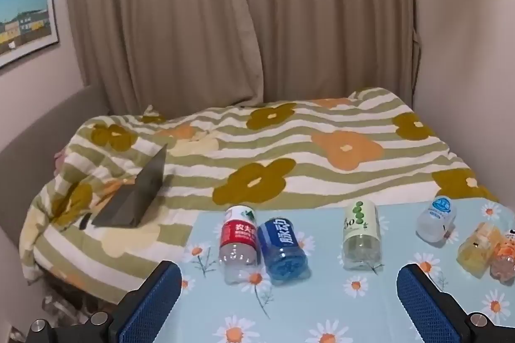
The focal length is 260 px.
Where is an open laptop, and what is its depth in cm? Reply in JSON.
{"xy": [138, 194], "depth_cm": 73.2}
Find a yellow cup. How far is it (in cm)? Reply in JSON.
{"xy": [478, 248], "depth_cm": 32.8}
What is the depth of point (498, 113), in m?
0.735
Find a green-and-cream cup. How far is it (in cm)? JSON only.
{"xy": [360, 236], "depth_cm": 38.0}
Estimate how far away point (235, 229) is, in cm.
41.1
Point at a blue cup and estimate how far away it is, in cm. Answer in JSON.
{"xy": [284, 250], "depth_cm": 37.0}
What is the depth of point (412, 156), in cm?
92.3
